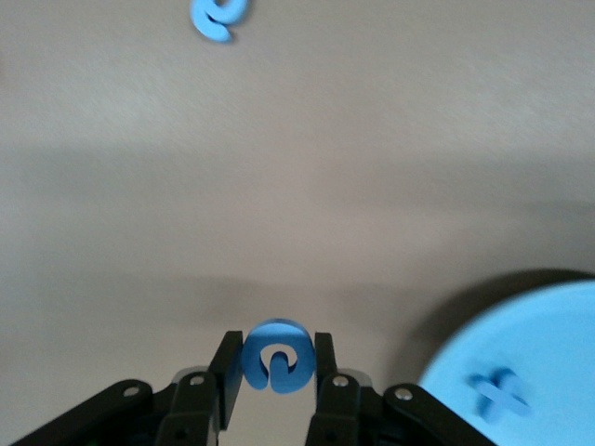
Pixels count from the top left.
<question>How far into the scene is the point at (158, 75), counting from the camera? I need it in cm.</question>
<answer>20.4 centimeters</answer>
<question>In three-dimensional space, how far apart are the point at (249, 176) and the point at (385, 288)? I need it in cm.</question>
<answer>10.8 centimeters</answer>
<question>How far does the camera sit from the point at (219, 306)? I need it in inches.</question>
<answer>9.3 inches</answer>
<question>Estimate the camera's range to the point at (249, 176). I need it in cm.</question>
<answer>21.3 centimeters</answer>
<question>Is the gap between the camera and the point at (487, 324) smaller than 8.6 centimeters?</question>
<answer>no</answer>
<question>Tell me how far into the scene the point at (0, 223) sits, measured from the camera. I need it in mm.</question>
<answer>234 millimeters</answer>
